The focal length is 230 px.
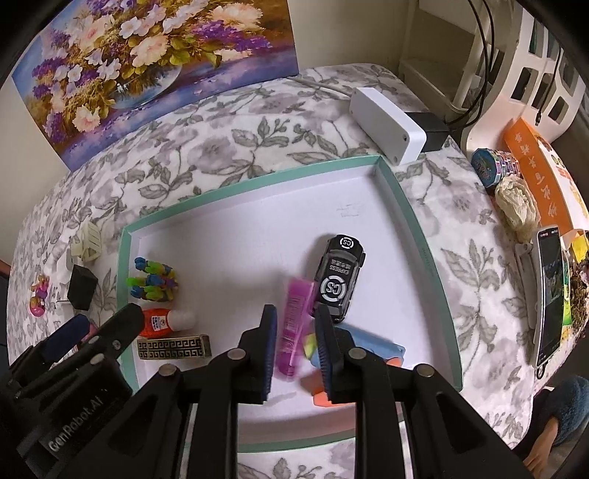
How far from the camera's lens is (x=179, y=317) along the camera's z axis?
6.93 inches

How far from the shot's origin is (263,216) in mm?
217

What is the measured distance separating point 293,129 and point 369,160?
0.115m

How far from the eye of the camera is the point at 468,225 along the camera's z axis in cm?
19.5

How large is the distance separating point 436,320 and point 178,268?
0.808 ft

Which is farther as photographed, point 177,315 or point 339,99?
point 339,99

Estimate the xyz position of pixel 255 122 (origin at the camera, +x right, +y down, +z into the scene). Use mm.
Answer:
(-51, -177, 267)

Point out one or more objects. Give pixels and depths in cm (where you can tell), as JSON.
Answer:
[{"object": "toy car", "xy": [341, 274], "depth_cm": 16.3}, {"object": "blurred purple case", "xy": [295, 324]}]

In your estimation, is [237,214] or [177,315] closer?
[177,315]

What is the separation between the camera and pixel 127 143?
312 mm

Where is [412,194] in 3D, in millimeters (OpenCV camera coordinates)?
(127, -63, 213)

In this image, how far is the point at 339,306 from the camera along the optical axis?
156 mm

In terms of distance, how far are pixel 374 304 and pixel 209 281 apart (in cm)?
14.9

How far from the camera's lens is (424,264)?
0.171 metres

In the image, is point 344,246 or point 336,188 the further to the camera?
point 336,188

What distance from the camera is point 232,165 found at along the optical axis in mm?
248

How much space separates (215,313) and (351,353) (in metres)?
0.146

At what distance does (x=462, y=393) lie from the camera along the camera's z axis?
0.138 m
